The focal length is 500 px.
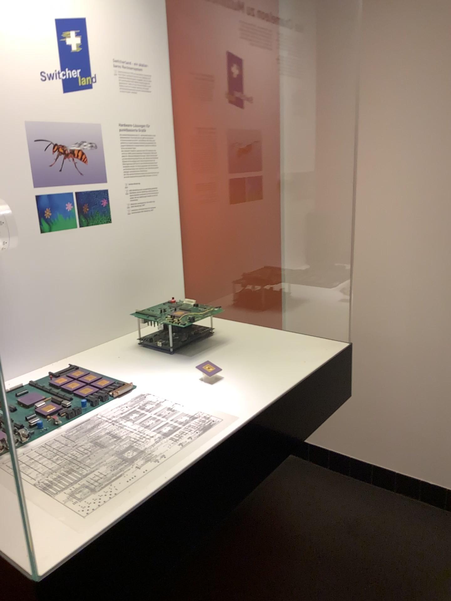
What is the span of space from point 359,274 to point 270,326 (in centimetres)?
61

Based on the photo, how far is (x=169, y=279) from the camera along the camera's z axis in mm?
1573

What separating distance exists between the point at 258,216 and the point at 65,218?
3.07ft

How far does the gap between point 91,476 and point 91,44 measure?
3.29 ft

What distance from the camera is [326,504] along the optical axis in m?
2.01

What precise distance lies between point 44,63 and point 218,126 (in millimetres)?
699

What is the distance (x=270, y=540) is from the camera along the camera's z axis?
1840mm

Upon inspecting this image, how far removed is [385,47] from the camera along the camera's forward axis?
1.71m

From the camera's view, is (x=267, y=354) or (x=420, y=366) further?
(x=420, y=366)

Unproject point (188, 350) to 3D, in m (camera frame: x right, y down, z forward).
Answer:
(-0.10, 0.15, 1.30)

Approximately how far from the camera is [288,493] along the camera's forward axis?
208 cm

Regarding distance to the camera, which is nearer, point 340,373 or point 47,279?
point 47,279

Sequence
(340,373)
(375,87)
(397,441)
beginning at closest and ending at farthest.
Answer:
(340,373), (375,87), (397,441)

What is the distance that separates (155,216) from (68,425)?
0.79 metres

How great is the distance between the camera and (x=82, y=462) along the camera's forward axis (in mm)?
820

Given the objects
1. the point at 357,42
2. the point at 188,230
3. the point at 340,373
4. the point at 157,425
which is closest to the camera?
the point at 157,425

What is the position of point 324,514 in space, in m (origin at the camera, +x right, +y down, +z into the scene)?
(0.39, 0.87, 1.96)

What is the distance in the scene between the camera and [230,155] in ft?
5.84

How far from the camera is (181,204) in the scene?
5.22 feet

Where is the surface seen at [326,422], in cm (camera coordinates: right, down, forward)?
(45, 57, 220)

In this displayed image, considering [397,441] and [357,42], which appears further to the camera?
[397,441]

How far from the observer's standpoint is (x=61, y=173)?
1.20m

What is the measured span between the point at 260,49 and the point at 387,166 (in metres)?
0.64
